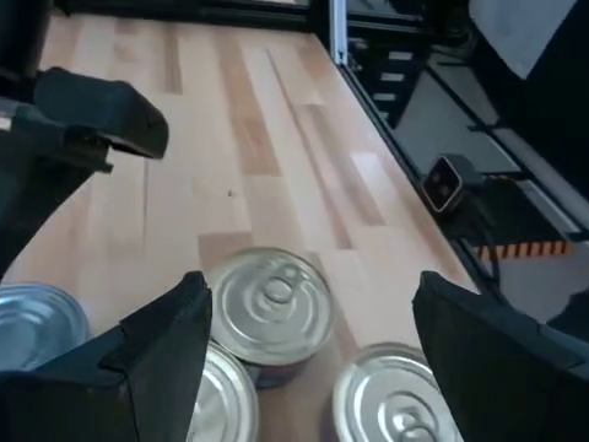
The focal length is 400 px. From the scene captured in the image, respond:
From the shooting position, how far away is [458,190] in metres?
0.376

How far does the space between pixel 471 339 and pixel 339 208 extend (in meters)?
0.313

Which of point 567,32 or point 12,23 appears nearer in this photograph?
point 12,23

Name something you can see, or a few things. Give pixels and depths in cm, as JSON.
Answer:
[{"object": "gold-topped tins", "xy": [274, 301], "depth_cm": 25.5}]

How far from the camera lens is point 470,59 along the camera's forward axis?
2.862m

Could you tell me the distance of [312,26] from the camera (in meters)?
0.682

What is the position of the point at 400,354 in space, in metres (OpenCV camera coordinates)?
(0.064, 0.081, 0.244)

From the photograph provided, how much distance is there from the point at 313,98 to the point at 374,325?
1.095ft

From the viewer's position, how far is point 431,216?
1.343 ft

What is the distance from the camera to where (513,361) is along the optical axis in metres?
0.069

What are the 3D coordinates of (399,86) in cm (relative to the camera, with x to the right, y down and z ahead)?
(20.7, -26.6, 79.9)

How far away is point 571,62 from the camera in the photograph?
2094 mm

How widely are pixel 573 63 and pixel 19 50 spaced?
2.571 m

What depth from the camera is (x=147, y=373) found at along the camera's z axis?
6.5 centimetres

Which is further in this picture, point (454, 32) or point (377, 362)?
point (454, 32)

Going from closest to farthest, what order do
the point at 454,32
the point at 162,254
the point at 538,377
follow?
the point at 538,377 < the point at 162,254 < the point at 454,32

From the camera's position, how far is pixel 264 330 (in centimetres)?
23.7
